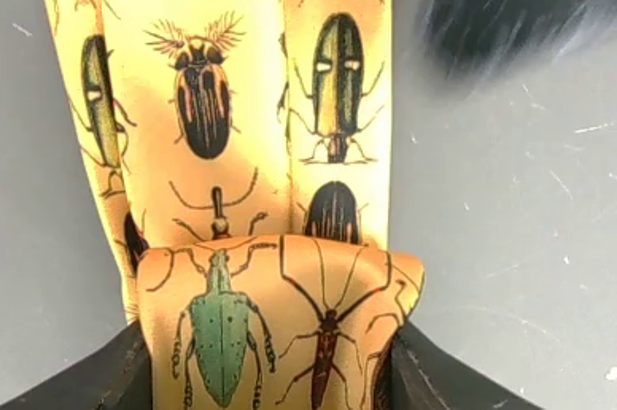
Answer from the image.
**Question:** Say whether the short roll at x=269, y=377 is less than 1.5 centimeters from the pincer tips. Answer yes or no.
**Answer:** no

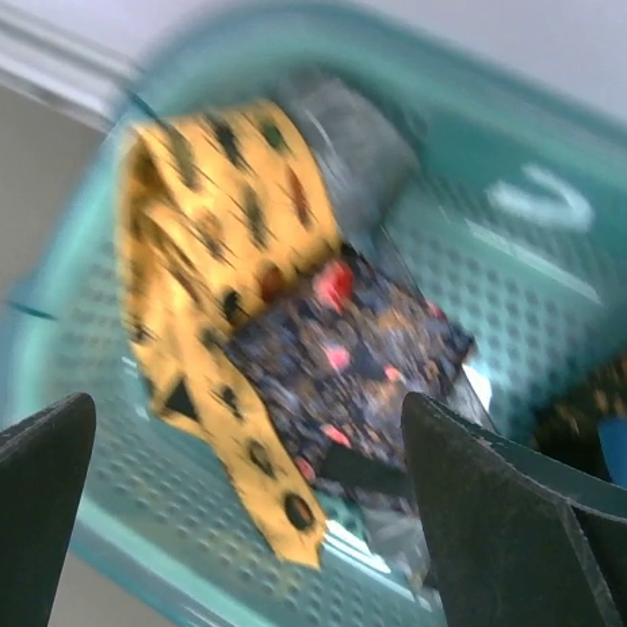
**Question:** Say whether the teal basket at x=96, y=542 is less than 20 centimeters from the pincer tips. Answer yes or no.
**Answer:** yes

